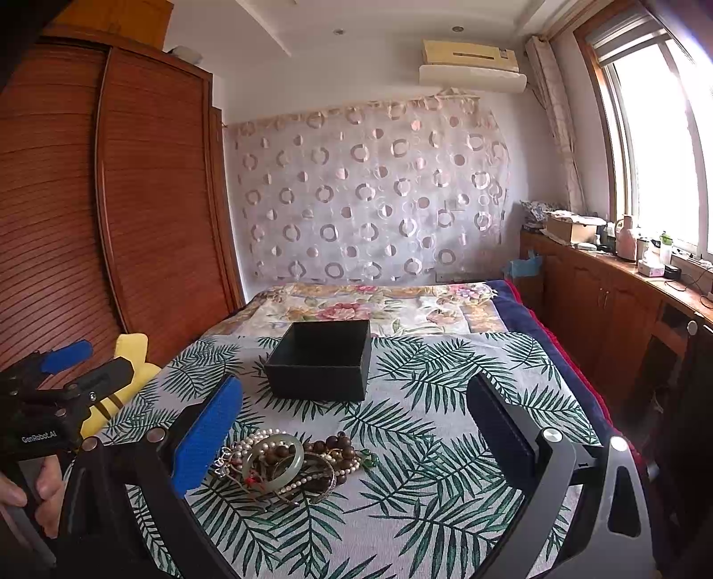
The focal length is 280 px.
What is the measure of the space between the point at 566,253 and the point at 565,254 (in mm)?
12

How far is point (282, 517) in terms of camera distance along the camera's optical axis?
0.615 ft

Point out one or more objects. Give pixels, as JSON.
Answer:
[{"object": "smooth pale-green bangle", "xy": [274, 454]}]

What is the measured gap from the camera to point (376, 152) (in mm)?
1913

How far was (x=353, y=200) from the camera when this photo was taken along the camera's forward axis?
207.9 centimetres

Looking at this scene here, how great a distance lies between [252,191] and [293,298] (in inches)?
50.14

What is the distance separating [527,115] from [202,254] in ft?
8.538

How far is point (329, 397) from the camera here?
0.339m

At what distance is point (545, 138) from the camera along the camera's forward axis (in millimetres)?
1597

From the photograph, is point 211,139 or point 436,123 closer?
point 211,139

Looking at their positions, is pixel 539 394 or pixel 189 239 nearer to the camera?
pixel 539 394

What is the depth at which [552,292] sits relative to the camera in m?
1.490

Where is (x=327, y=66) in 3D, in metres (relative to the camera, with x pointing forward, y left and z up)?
(1.680, 0.234, 1.973)

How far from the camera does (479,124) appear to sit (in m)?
1.683

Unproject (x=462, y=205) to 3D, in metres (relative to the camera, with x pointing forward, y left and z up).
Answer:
(1.952, -0.842, 0.742)

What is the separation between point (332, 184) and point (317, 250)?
568 millimetres

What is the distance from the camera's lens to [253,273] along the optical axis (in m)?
2.409

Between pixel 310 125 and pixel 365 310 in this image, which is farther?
pixel 310 125
